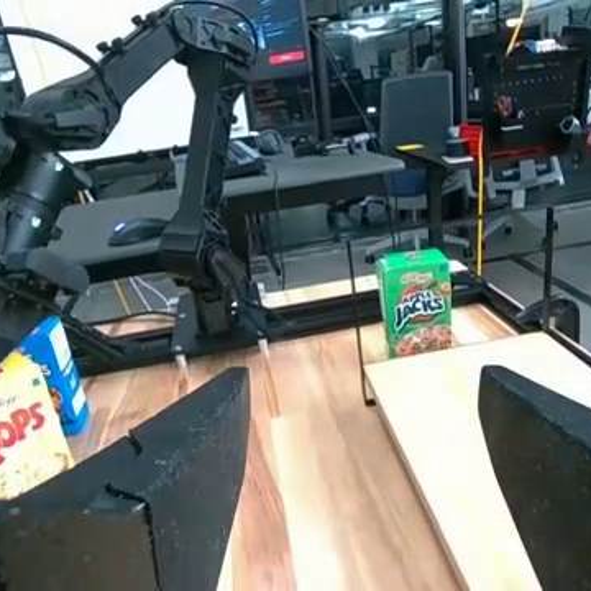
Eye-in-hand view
Moving straight along its axis, the tool tip reaches the level of the yellow cereal box located at (5, 426) after 11.0 in.
The side of the gripper that the yellow cereal box located at (5, 426) is on is the left.
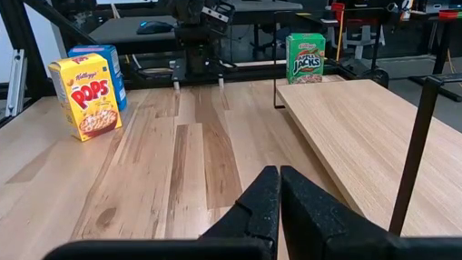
Moving straight along its axis, the tool tip reaches the level of the yellow cereal box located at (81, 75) after 13.9 in.
The side of the gripper that the yellow cereal box is on is the left.
